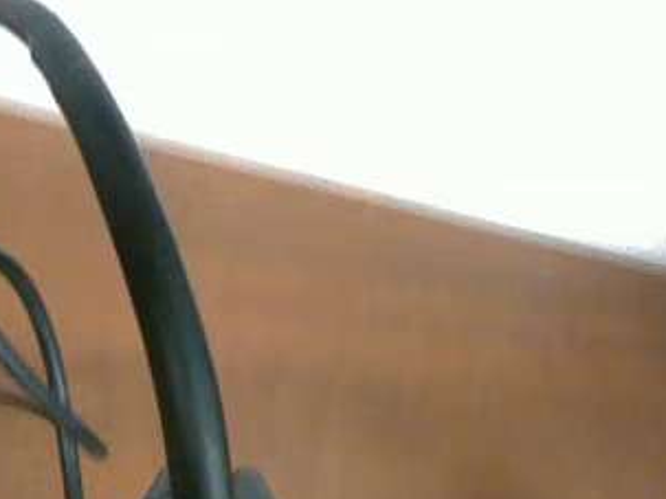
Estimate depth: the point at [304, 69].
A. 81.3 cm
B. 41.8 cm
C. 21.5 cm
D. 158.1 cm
B
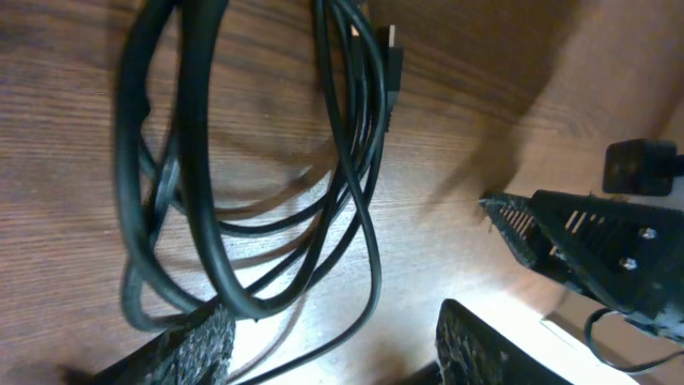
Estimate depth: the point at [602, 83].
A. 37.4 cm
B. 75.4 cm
A
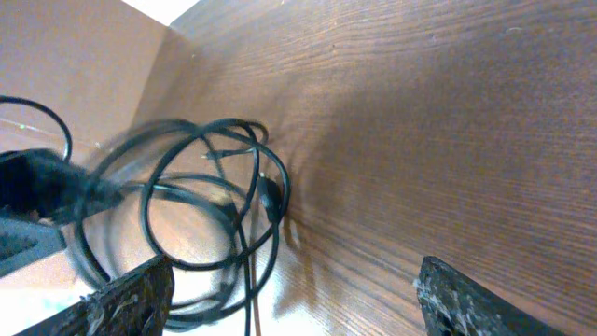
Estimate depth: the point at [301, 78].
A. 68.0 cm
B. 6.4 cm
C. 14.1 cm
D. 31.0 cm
D
